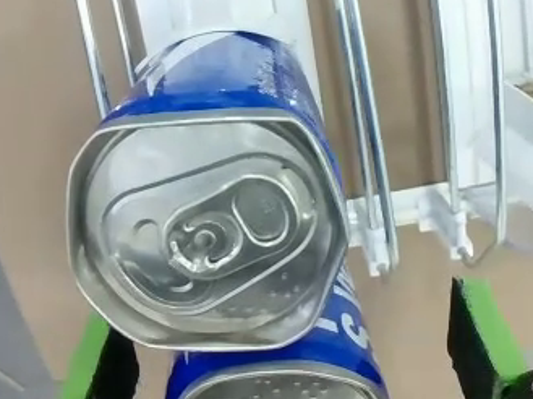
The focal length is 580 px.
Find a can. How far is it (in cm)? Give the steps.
Position in the image: (208, 211)
Edges: (68, 191), (341, 191)
Size in the image = 341 - 68 = 273 px
True size ≈ 4.7 cm
Depth = focal length × true size / size in the image = 580 × 4.7 / 273 = 10.0 cm
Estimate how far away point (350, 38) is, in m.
0.229
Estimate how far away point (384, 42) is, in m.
0.232
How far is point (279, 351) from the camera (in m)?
0.114
